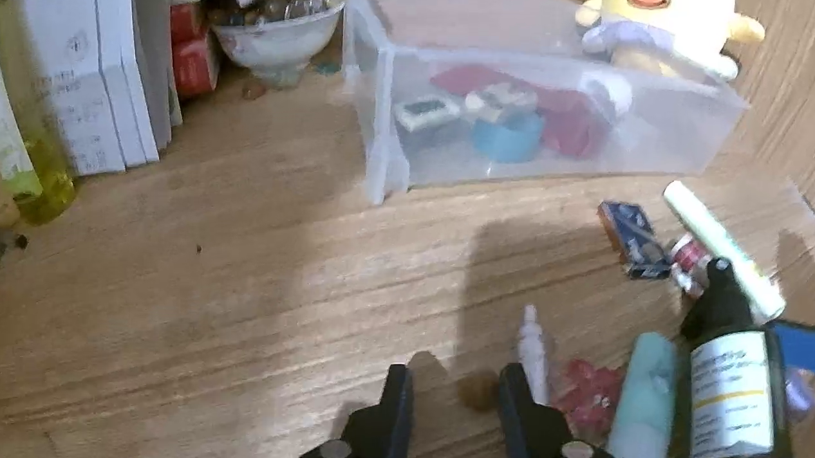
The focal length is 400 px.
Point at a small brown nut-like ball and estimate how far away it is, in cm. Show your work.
Location: (477, 390)
Edge pixels: (477, 371), (477, 412)
Span in pixels = 412 - 371 = 41 px
True span ≈ 1.5 cm
Depth = focal length * true span / span in pixels = 400 * 1.5 / 41 = 14.6 cm
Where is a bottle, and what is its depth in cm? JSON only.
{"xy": [738, 388], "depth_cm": 10.0}
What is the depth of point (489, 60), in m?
0.141
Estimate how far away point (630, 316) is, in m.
0.167
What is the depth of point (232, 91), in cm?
23.9
